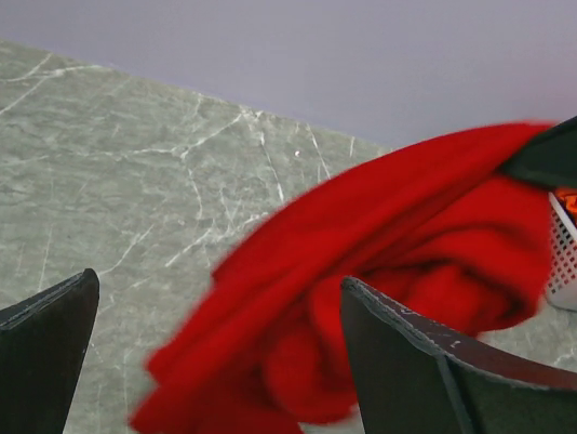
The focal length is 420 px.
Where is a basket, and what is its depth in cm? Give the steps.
Location: (563, 293)
Opposite edges: (564, 210), (564, 308)
Span in pixels = 308 - 210 = 98 px
Physical span ~ 15.4 cm
Depth = focal length * physical span / span in pixels = 420 * 15.4 / 98 = 66.0 cm
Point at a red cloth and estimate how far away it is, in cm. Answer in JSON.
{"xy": [445, 234], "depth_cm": 22.5}
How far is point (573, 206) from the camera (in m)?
0.63
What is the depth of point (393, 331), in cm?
9.8
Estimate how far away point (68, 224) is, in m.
0.45
